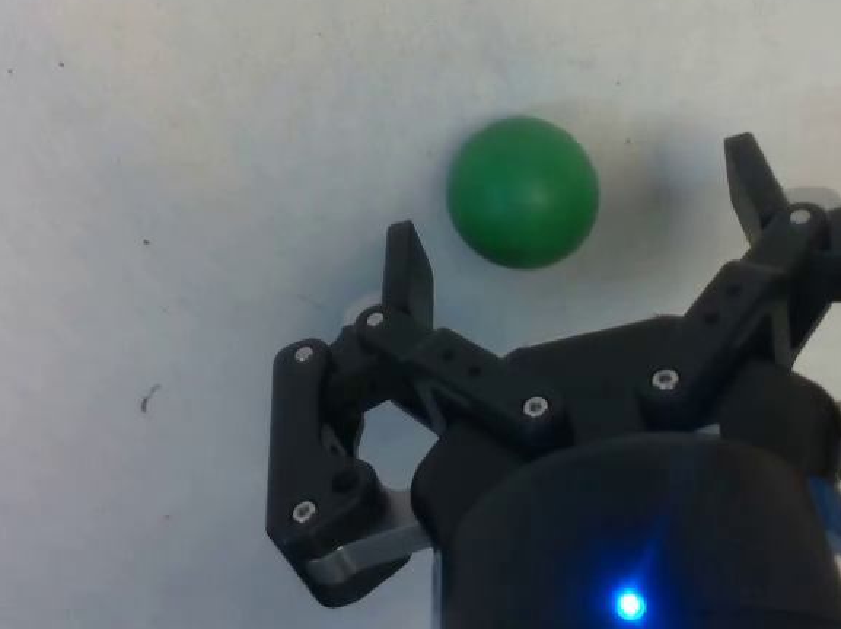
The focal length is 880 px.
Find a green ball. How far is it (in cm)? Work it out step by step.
Position in the image: (523, 195)
Opposite edges: (469, 139), (576, 246)
Span in the image = √((576 − 469)² + (246 − 139)²) = 151 px
Actual span ≈ 4.3 cm
Depth = focal length × actual span ÷ span in the image = 880 × 4.3 ÷ 151 = 25.1 cm
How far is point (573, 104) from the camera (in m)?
0.26
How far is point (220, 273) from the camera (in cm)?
29.6
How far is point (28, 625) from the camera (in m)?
0.42
